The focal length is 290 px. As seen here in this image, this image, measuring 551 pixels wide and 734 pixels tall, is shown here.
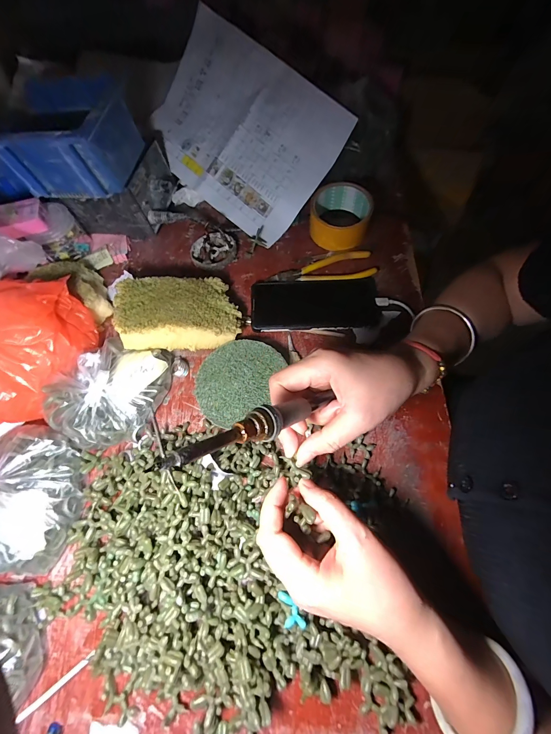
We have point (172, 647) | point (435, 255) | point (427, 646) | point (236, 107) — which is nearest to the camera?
point (427, 646)

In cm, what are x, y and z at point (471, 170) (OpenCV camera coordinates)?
(46.3, -46.3, 69.6)

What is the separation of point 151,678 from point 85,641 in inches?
3.43

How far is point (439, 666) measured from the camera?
0.615 ft

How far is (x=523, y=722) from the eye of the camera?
0.605 feet

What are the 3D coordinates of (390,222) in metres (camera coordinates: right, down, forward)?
(0.175, -0.220, 0.449)

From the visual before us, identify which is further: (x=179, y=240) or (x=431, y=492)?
(x=179, y=240)

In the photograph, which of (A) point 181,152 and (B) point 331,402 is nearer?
(B) point 331,402

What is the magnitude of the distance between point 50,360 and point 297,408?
0.28 m

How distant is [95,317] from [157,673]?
0.38m

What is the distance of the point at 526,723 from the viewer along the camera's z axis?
18.4 cm

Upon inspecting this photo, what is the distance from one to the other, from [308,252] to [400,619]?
0.42m

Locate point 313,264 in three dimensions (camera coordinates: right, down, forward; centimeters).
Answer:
(5.6, -15.0, 42.9)

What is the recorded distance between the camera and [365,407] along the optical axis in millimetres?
223

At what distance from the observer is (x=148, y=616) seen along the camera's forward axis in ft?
0.84

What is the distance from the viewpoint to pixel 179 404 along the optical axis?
36.0cm

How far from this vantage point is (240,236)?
469 mm

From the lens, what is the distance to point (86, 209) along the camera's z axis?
1.442ft

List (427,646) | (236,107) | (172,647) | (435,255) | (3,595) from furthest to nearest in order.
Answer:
(435,255) → (236,107) → (3,595) → (172,647) → (427,646)

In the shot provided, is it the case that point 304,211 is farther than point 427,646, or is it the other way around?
point 304,211

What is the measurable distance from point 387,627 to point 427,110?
0.87 m

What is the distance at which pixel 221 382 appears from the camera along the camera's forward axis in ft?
1.12

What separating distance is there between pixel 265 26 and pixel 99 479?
103.9 cm
